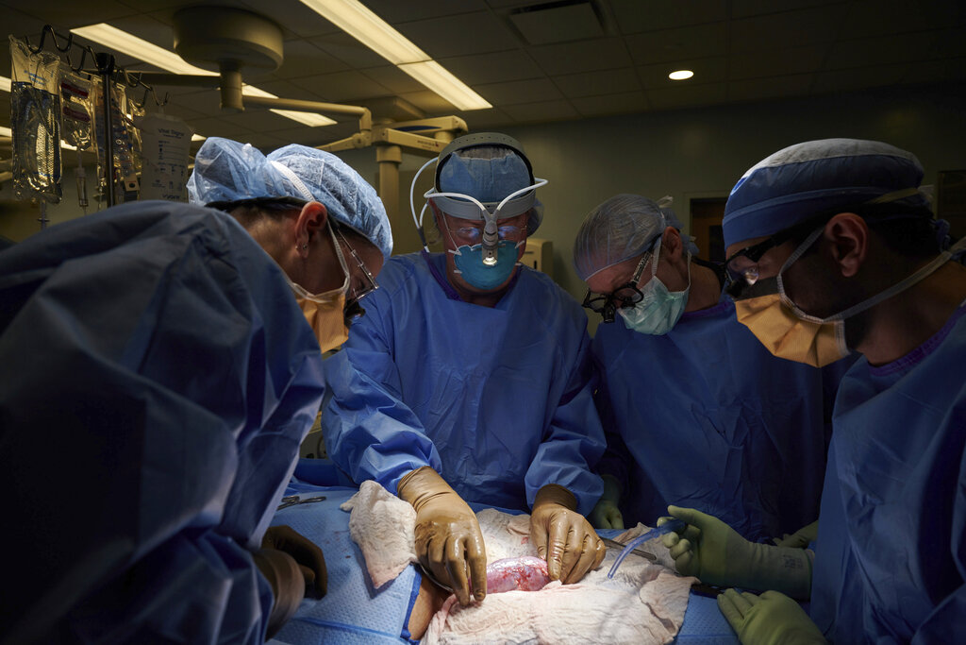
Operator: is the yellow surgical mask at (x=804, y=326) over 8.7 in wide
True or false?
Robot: False
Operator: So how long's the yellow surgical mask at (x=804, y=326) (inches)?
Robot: ~10.2 in
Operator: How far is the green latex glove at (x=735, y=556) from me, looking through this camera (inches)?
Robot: ~37.5 in
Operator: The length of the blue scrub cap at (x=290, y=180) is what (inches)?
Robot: ~9.3 in
